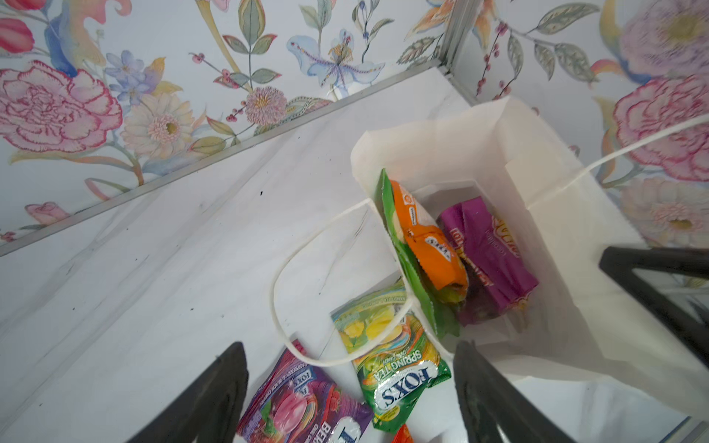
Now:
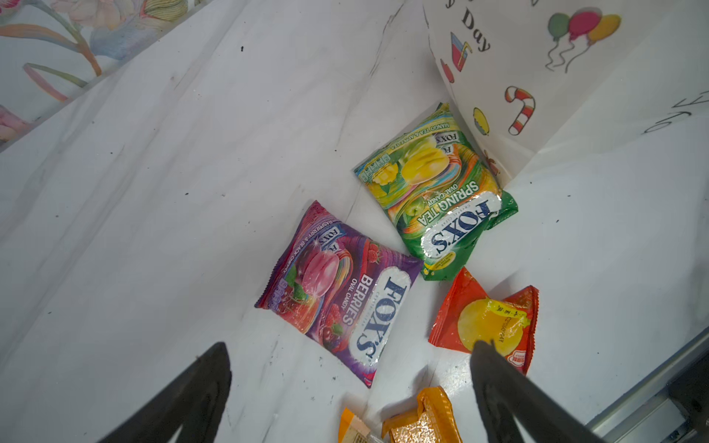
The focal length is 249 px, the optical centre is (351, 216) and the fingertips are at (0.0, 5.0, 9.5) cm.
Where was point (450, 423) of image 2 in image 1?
out of view
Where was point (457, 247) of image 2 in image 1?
[402, 402]
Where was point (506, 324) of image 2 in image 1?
out of view
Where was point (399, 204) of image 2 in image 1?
[361, 358]
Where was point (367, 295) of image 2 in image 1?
[324, 441]
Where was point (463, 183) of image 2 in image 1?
[411, 351]
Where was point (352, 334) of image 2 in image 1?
out of view
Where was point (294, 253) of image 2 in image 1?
[272, 388]
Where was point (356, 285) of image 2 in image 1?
[317, 430]
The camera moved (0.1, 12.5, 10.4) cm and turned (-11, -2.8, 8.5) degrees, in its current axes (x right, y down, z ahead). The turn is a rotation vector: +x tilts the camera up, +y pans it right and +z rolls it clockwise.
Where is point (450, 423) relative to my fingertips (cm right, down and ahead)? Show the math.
In image 1: out of view, so can't triangulate
Depth: about 23.5 cm
Right of the camera: about 9.4 cm
Down from the camera: about 18.4 cm
Offset = (right, down, depth) - fingertips = (9.4, 18.4, 23.5) - (0.0, 5.0, 9.5) = (9.4, 13.4, 14.0) cm
Between the fingers? no
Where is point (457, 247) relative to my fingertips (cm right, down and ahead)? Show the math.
In image 1: (402, 402)
Lens distortion: small, but non-square pixels can throw off triangulation
Depth: about 26.9 cm
Right of the camera: about 11.5 cm
Down from the camera: about 3.2 cm
Offset = (right, down, depth) - fingertips = (11.5, 3.2, 26.9) - (0.0, 5.0, 9.5) = (11.5, -1.8, 17.4) cm
Between the fingers? no
